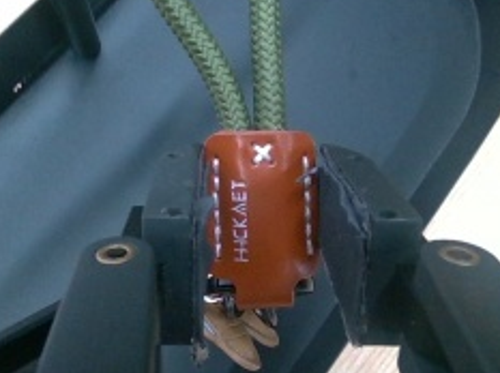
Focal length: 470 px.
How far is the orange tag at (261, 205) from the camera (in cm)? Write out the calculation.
Real span ≈ 3.8 cm
Opposite edges: (259, 132), (264, 308)
Apparent span = √((264 − 259)² + (308 − 132)²) = 176 px
Depth = focal length × real span / apparent span = 470 × 3.8 / 176 = 10.1 cm
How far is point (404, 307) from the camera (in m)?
0.081
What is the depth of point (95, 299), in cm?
6.5
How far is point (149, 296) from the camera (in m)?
0.066
